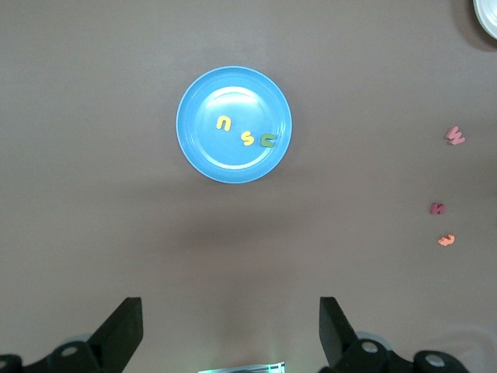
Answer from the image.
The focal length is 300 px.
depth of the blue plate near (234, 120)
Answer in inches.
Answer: 21
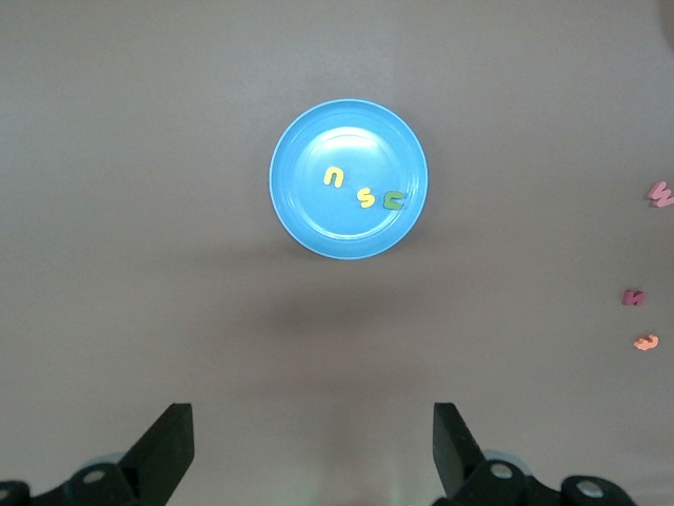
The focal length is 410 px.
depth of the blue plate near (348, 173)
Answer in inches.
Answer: 21
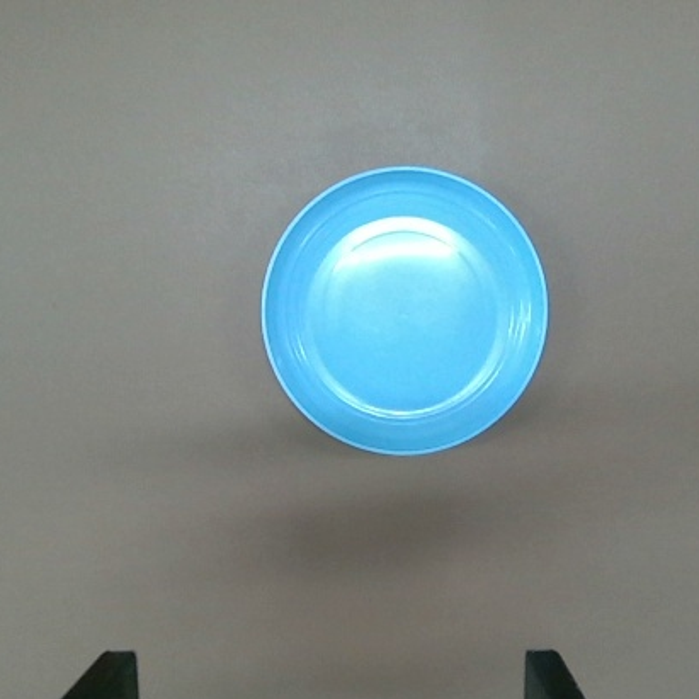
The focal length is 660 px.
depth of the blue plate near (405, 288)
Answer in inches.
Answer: 19
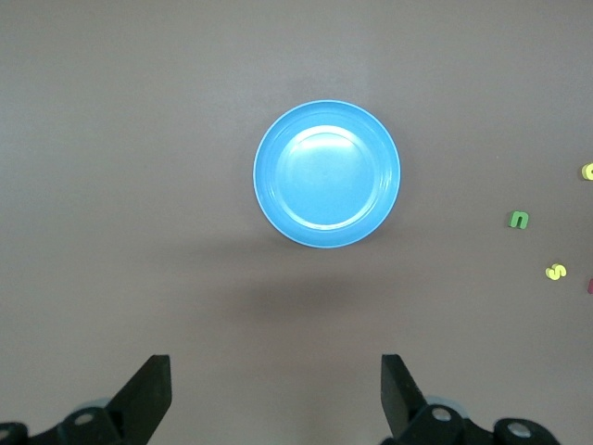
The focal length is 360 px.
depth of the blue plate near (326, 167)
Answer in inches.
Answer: 20
